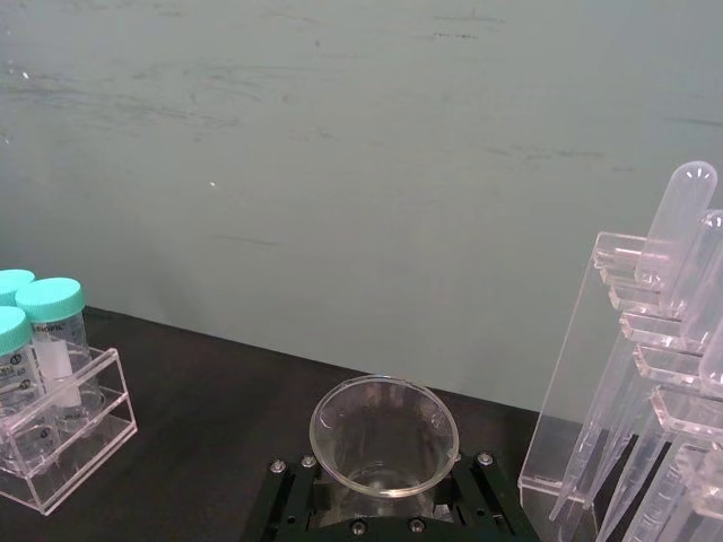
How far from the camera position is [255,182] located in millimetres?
665

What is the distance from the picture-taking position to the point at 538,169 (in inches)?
21.07

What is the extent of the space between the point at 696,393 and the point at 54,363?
321mm

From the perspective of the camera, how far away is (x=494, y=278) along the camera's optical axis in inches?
24.43

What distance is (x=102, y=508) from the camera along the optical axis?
0.275 metres

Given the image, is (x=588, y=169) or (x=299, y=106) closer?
(x=588, y=169)

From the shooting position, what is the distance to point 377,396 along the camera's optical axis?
0.152 meters

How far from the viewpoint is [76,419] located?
0.933 feet

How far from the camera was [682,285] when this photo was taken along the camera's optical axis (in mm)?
165

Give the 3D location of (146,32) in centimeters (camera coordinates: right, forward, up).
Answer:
(-29.5, 61.0, 33.2)

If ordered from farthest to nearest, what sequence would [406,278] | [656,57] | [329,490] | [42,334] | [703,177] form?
[406,278]
[656,57]
[42,334]
[703,177]
[329,490]

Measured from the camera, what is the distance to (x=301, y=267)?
28.02 inches

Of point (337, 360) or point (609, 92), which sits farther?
point (337, 360)

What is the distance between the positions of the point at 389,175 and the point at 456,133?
10.4 centimetres

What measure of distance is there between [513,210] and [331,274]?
28.8 centimetres

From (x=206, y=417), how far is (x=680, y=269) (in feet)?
1.055

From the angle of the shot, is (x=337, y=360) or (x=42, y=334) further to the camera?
(x=337, y=360)

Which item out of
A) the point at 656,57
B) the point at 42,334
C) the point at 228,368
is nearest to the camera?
the point at 42,334

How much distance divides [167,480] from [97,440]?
0.059m

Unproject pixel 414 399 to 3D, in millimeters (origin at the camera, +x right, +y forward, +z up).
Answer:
(18, 150, -43)

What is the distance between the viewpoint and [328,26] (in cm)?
53.6

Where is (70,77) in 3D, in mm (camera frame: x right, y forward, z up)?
(-444, 676, 299)

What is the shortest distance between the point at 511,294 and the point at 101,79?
26.90 inches
